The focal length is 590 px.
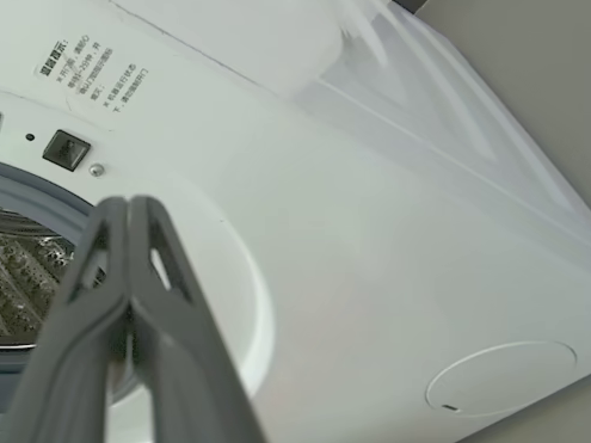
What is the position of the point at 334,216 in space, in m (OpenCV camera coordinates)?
(0.022, -0.004, 0.376)

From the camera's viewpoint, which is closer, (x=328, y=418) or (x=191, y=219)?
(x=191, y=219)

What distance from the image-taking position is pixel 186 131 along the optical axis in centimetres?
30.9

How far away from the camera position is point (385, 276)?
16.66 inches

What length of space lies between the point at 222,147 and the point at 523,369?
337 mm

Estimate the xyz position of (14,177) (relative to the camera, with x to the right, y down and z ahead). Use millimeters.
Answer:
(-169, -27, 333)

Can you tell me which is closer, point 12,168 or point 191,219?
point 12,168

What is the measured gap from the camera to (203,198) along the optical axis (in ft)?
1.130

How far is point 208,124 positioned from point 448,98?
0.361 metres

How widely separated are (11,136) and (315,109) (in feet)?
0.567

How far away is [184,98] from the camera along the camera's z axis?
0.966 ft

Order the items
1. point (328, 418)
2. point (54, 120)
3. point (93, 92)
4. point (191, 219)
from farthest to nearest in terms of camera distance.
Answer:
point (328, 418) → point (191, 219) → point (54, 120) → point (93, 92)

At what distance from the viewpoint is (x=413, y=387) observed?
1.739ft

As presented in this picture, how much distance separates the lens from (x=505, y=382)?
547 millimetres

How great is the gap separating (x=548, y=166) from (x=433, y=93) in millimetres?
164

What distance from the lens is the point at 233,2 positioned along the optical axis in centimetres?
37.1

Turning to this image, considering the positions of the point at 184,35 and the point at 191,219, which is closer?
the point at 184,35

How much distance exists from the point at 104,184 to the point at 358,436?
35.9 cm

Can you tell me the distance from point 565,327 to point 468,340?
0.228 feet

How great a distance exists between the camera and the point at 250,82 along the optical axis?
300 millimetres

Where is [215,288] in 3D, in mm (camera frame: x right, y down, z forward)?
(-57, 48, 431)

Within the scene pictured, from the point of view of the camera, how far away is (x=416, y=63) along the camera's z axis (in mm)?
623

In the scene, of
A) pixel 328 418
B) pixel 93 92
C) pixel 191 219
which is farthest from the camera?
pixel 328 418
